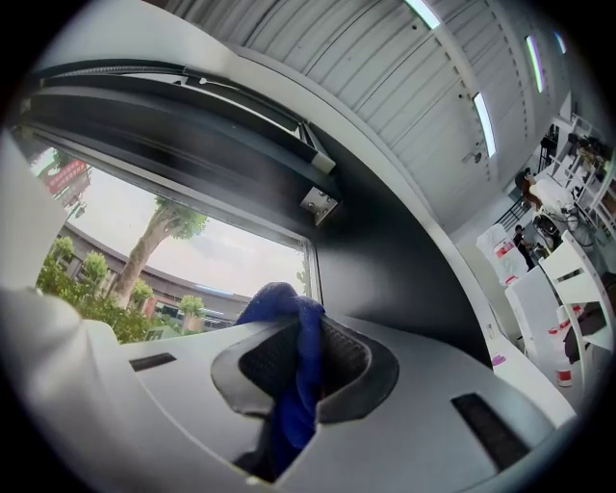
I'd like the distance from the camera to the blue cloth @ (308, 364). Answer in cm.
The blue cloth @ (308, 364) sits about 8.6 centimeters away.
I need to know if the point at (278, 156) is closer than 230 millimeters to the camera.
Yep
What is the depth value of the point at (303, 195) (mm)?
That's 194 millimeters.
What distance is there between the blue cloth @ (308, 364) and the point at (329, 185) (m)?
I get 0.183 meters.
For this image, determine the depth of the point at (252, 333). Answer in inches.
The camera is 2.8 inches from the point at (252, 333).
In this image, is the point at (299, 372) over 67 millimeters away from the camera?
Yep
